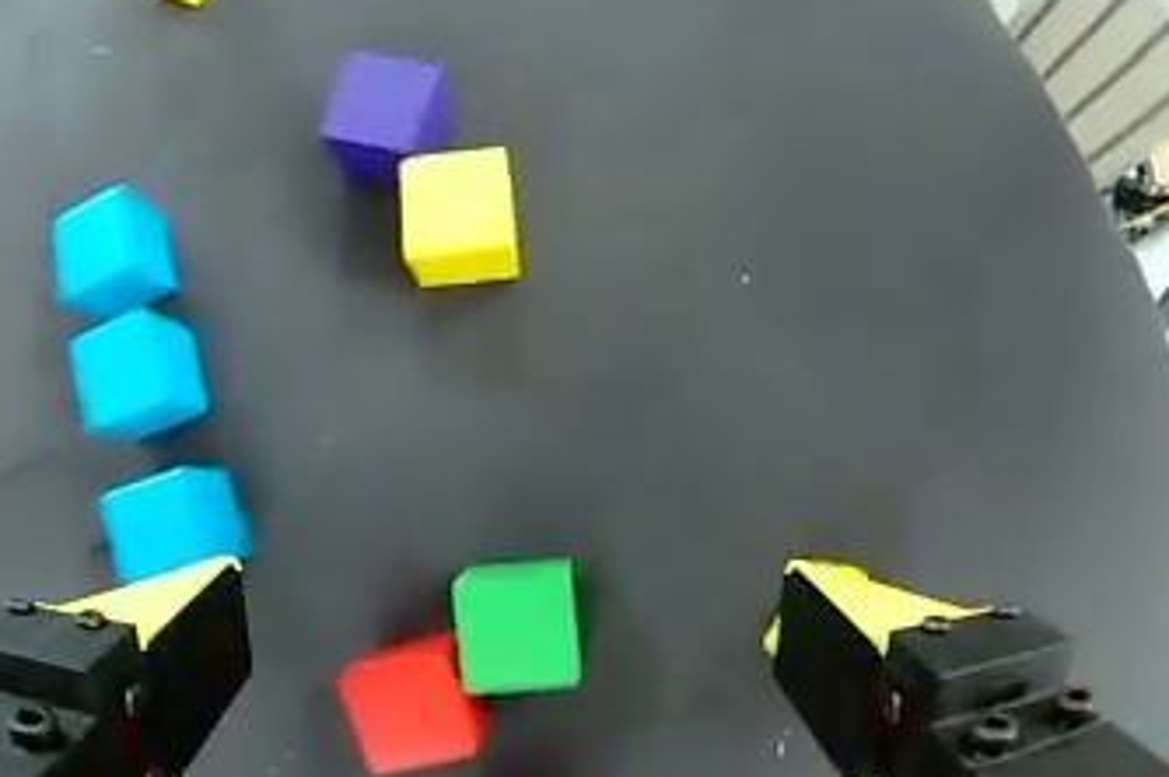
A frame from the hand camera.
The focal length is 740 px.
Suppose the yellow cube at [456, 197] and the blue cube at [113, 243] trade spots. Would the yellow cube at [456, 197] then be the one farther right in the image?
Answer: no
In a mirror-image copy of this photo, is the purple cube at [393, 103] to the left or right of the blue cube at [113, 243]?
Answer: left
